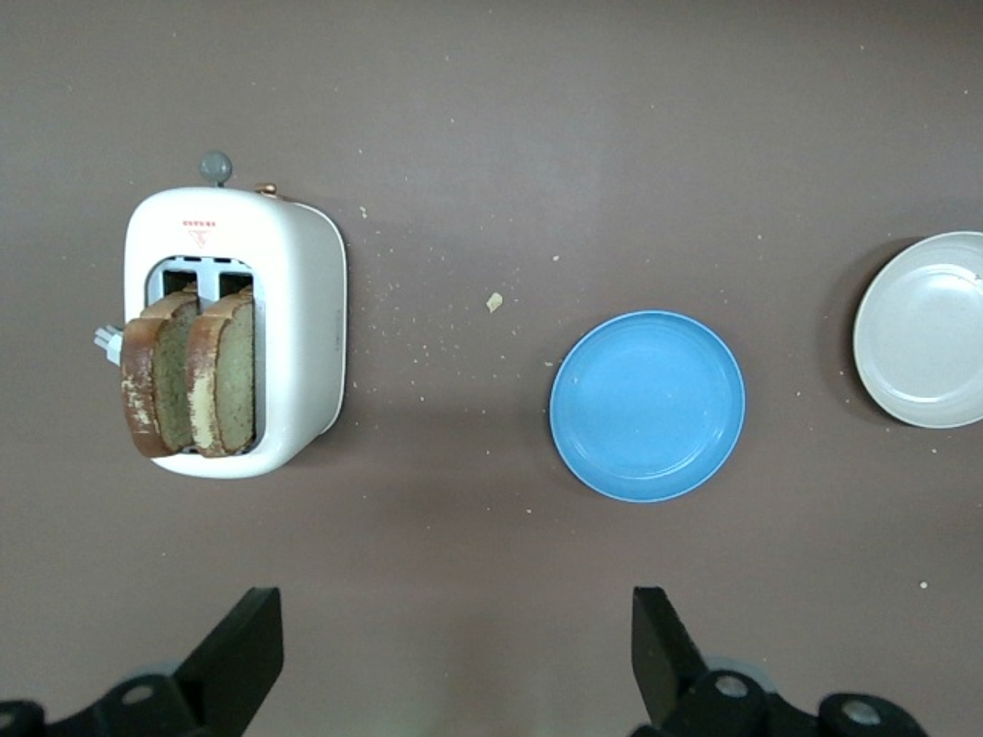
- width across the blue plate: 19.7 cm
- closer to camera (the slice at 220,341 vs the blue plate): the slice
